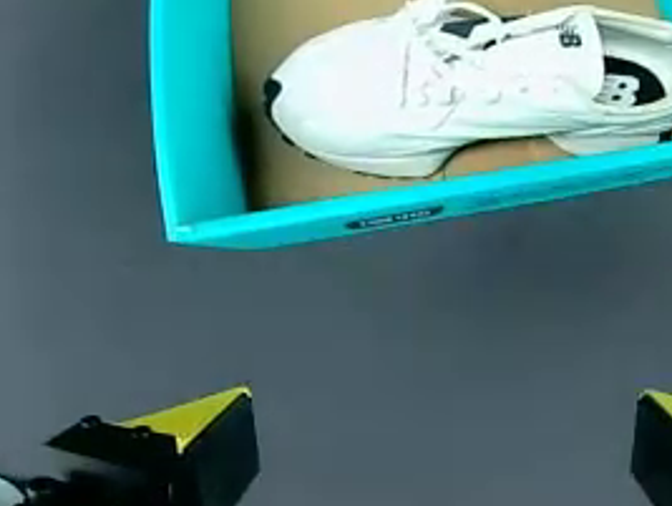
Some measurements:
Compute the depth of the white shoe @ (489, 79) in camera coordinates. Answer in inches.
That's 10.7 in.

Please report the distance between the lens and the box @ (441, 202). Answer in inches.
The box @ (441, 202) sits about 9.9 in away.

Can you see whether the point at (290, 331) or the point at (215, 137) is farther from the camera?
That's the point at (290, 331).

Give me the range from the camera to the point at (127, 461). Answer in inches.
2.9 in, roughly.

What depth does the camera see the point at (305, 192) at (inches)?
About 14.7 in.

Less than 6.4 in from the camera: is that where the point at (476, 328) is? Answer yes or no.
no

